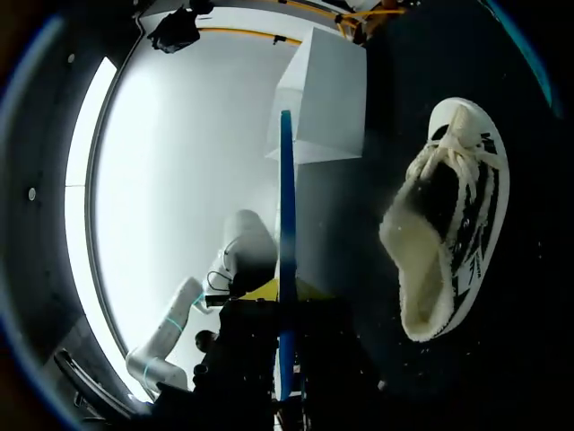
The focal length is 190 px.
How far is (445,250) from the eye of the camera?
0.089 m

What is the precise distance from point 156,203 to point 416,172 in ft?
5.905

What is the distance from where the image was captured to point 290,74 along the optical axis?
1.632ft

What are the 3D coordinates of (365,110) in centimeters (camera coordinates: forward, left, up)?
(33.2, -16.2, 21.3)

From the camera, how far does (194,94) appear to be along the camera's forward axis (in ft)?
4.323

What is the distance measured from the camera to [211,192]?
151.0 centimetres

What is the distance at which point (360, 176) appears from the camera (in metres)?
0.349

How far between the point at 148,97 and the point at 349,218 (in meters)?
2.016

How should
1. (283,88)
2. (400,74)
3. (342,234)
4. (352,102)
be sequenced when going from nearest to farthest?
(400,74), (352,102), (342,234), (283,88)

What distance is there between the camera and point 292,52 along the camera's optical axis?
1.458m

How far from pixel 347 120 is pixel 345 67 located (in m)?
0.130

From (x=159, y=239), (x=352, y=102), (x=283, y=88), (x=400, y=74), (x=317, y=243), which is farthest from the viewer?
(x=159, y=239)

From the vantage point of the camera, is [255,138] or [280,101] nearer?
[280,101]

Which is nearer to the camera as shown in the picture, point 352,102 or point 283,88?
point 352,102

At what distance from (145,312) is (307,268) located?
206.3 centimetres

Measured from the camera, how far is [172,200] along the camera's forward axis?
143.2 centimetres

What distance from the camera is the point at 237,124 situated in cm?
147.1

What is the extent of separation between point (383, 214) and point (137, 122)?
6.607ft

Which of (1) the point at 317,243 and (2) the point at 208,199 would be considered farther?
(2) the point at 208,199

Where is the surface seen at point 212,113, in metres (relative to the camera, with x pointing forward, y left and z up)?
(1.397, 0.663, 0.865)

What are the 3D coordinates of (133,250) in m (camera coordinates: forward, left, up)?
(1.360, 1.507, -0.370)

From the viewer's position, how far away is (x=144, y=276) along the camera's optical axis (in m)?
1.403

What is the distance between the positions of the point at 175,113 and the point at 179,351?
2.469 metres
